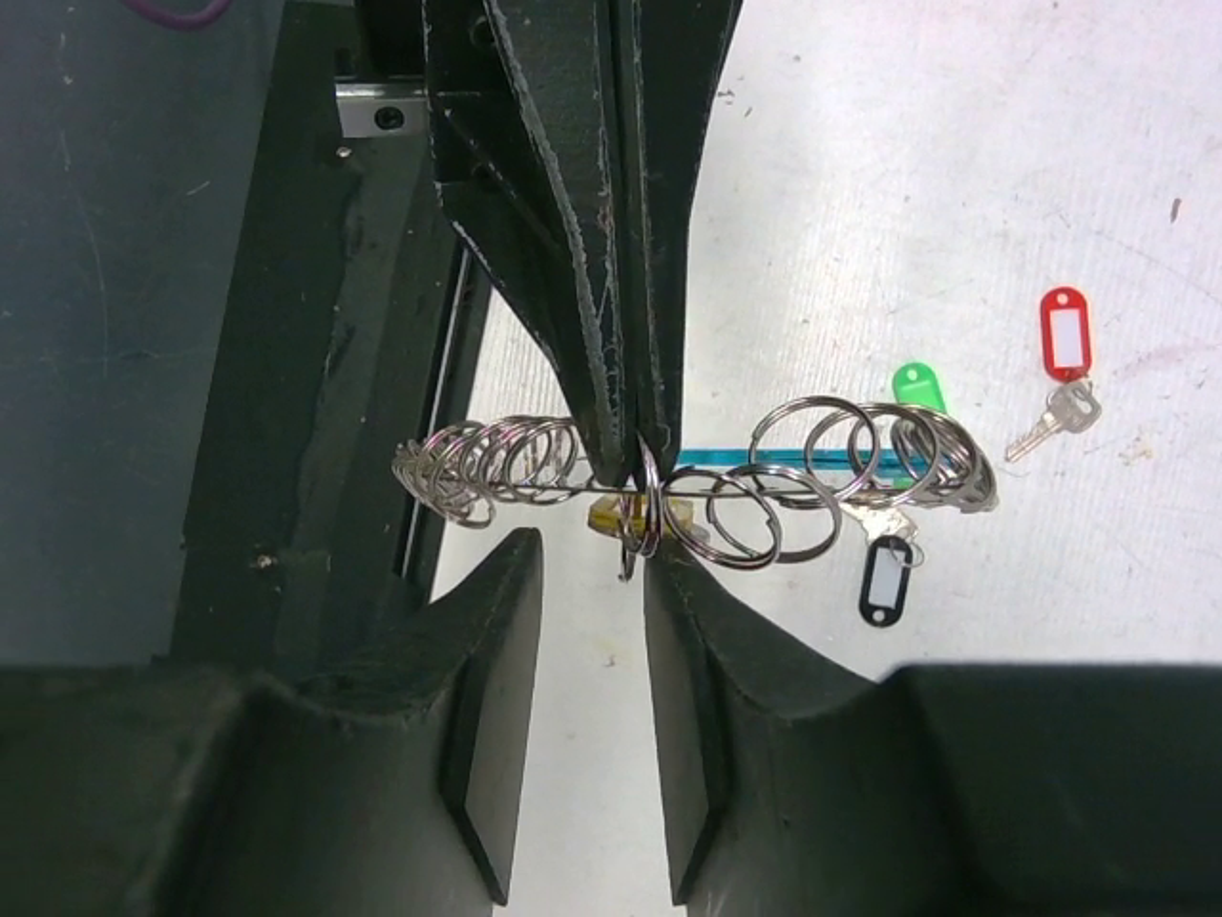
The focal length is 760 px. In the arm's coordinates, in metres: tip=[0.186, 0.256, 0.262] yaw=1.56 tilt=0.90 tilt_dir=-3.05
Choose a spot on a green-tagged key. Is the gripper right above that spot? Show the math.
Green-tagged key: at (913, 383)
Going straight down, the gripper lands at: (655, 505)
Gap right in the picture: about 0.135 m
Gap up in the picture: about 0.065 m
Picture right, in the arm's axes = (cos(yaw), sin(yaw)) = (cos(1.56), sin(1.56)) = (0.011, 1.000)
Picture up, in the arm's axes = (-sin(yaw), cos(yaw)) = (-1.000, 0.011)
Move = gap right * picture right + gap up * picture up = 0.135 * (0.011, 1.000) + 0.065 * (-1.000, 0.011) = (-0.064, 0.136) m
Goal = tip + move = (0.186, 0.256) + (-0.064, 0.136) = (0.122, 0.392) m
Distance to move = sqrt((-0.064)^2 + 0.136^2) = 0.150 m
Lined up (within 0.02 m)? 0.150 >= 0.02, so no
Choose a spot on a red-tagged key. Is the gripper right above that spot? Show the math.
Red-tagged key: at (1062, 310)
Going straight down, the gripper lands at: (655, 505)
Gap right in the picture: about 0.210 m
Gap up in the picture: about 0.103 m
Picture right, in the arm's axes = (cos(yaw), sin(yaw)) = (cos(1.56), sin(1.56)) = (0.011, 1.000)
Picture up, in the arm's axes = (-sin(yaw), cos(yaw)) = (-1.000, 0.011)
Move = gap right * picture right + gap up * picture up = 0.210 * (0.011, 1.000) + 0.103 * (-1.000, 0.011) = (-0.101, 0.211) m
Goal = tip + move = (0.186, 0.256) + (-0.101, 0.211) = (0.085, 0.467) m
Distance to move = sqrt((-0.101)^2 + 0.211^2) = 0.234 m
Lined up (within 0.02 m)? 0.234 >= 0.02, so no
